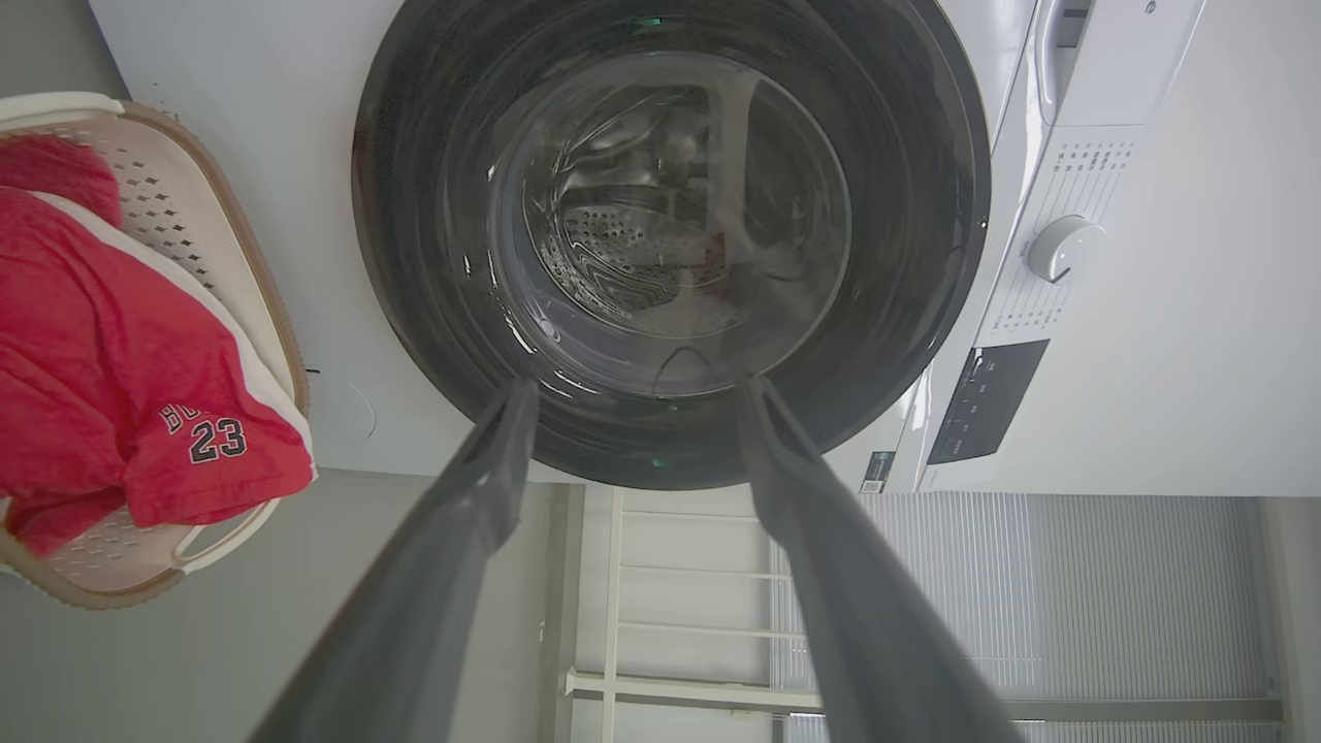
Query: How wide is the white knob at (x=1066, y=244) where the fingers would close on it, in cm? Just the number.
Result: 5.7
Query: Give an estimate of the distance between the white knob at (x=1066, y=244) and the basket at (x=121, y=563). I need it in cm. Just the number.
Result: 75.4
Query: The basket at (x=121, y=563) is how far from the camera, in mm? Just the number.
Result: 326
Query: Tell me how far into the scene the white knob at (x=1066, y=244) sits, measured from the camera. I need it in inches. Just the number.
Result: 16.1
